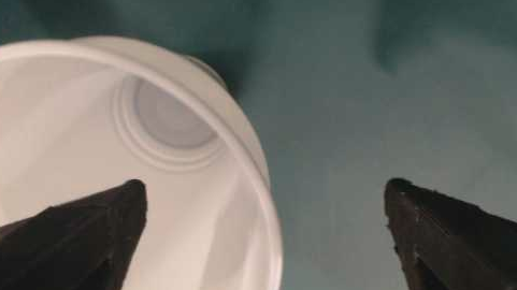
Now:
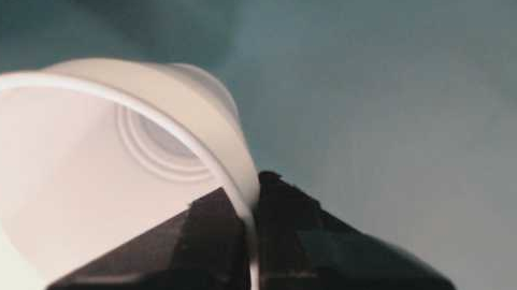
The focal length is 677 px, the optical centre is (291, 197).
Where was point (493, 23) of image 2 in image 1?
[484, 67]
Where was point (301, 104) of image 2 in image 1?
[270, 148]
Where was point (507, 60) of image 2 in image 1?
[498, 109]
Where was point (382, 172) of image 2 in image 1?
[357, 224]
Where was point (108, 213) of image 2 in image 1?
hidden
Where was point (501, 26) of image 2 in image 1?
[492, 71]
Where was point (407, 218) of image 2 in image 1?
[385, 275]
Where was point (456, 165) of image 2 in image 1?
hidden
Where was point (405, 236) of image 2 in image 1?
out of view
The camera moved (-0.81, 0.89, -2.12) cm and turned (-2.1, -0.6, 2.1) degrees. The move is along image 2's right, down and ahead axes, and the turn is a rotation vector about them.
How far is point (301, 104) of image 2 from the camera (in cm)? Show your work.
Same point in image 1: (270, 148)
Lens distortion: small
Corrected for the turn = (270, 148) rotated by (2.1, 0.6, -2.1) degrees = (275, 124)
Parallax in x = 275 - 301 = -26 px
Pixels from centre = 275 - 291 = -16 px
Depth = (focal length × move right - pixels from centre × move ahead) / parallax = (677 × (-0.81) - (-16) × (-2.12)) / (-26) = (-548.37 - 33.92) / (-26) = -582.29 / (-26) = 22.4 cm
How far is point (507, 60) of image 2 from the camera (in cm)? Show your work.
Same point in image 1: (498, 109)
Lens distortion: small
Corrected for the turn = (498, 109) rotated by (2.1, 0.6, -2.1) degrees = (503, 76)
Parallax in y = 76 - 60 = 16 px
Pixels from centre = 76 - 197 = -121 px
Depth = (focal length × move down - pixels from centre × move ahead) / parallax = (677 × 0.89 - (-121) × (-2.12)) / 16 = (602.53 - 256.52) / 16 = 346.01 / 16 = 21.6 cm
